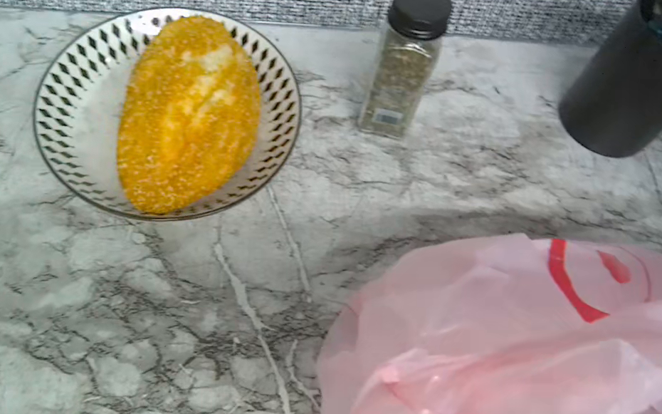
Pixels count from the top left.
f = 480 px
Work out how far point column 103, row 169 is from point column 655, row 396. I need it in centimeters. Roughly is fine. about 34cm
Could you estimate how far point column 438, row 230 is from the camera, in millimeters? about 391mm
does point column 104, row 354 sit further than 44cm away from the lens no
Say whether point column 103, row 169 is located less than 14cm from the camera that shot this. no
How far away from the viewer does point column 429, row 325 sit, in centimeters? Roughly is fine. about 22cm
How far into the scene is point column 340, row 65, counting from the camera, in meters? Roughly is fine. about 0.47m
